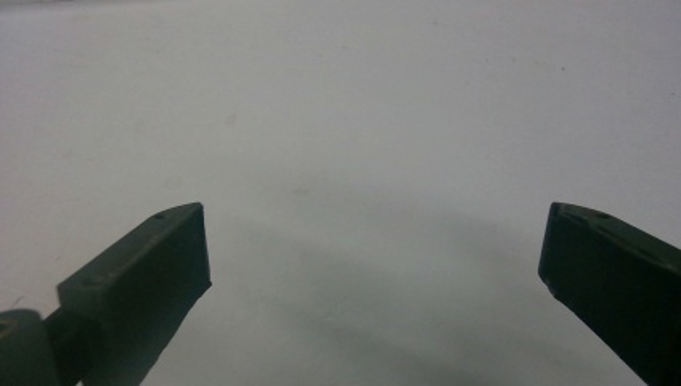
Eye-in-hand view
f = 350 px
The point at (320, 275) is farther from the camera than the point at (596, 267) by 59 millimetres.
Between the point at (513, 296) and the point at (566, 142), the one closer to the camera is the point at (513, 296).
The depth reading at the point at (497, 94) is 181 millimetres.
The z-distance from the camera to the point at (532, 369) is 113 millimetres.
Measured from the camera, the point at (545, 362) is 114 millimetres away.
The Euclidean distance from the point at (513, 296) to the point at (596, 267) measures 57 millimetres.
